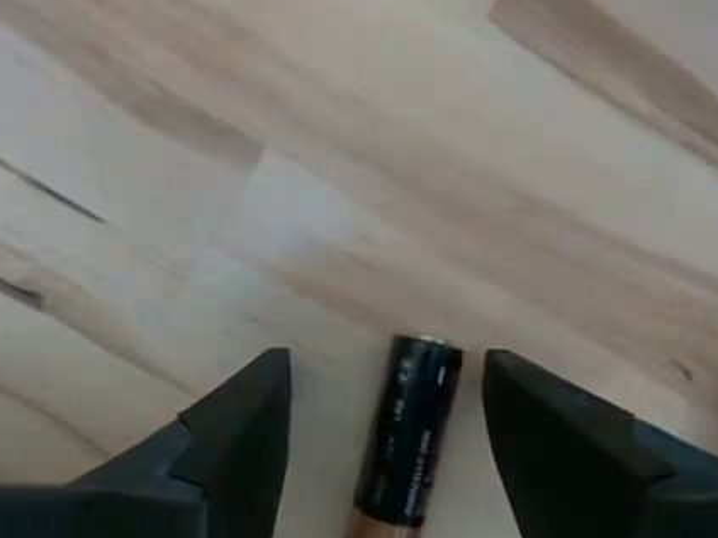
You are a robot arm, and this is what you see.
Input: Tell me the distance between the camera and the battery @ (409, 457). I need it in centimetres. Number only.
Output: 10
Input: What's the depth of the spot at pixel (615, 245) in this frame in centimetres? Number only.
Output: 11
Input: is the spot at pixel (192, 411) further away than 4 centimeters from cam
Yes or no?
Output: Yes
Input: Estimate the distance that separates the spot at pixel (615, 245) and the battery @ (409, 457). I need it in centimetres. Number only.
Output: 6
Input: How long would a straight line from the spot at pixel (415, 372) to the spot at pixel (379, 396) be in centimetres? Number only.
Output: 1
